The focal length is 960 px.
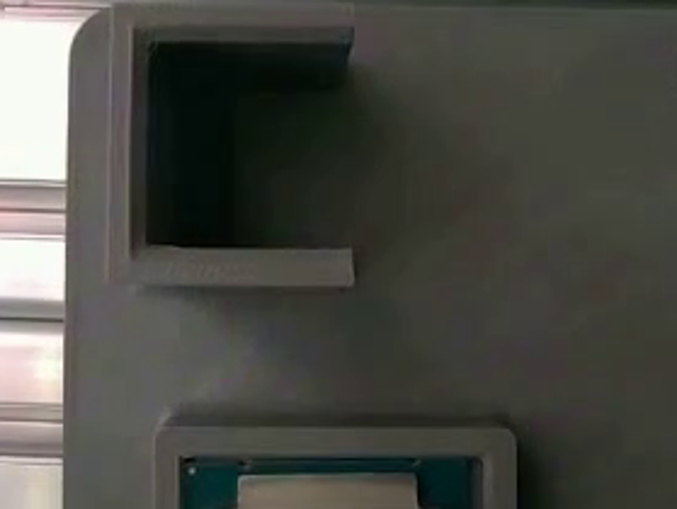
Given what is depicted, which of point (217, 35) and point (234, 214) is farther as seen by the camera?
point (234, 214)

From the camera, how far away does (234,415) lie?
163 millimetres

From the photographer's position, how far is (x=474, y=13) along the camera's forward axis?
168mm

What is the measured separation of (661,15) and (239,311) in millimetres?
91

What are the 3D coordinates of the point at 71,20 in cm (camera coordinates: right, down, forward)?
(-4.9, -4.3, 17.1)

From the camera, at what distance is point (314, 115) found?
0.17 meters

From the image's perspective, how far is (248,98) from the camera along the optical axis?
16.6 cm

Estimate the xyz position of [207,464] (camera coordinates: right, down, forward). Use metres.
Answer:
(-0.021, 0.033, 0.155)

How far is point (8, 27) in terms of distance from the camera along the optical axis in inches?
6.67

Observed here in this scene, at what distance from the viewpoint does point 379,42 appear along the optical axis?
16.7cm

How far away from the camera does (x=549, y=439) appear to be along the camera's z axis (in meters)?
0.17

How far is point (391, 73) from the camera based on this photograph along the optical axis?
16.7 centimetres

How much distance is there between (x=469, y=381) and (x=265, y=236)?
4.3 cm

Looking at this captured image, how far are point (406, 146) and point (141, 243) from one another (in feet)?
0.19

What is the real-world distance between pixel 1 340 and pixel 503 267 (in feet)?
0.30

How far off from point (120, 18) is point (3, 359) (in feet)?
0.24

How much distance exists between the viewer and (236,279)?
129mm

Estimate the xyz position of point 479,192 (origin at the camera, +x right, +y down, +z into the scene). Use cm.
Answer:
(2.4, -1.1, 16.8)

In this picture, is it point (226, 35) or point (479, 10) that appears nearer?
point (226, 35)

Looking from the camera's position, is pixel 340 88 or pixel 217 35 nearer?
pixel 217 35
